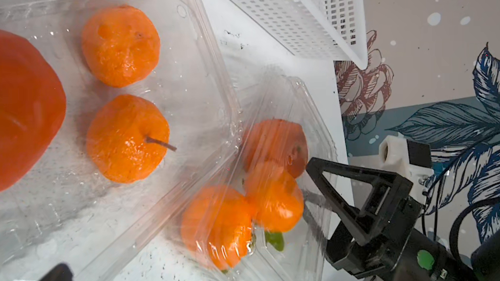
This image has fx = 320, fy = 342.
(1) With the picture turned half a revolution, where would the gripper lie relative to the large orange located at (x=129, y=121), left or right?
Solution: left
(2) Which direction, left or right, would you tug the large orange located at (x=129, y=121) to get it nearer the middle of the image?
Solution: right
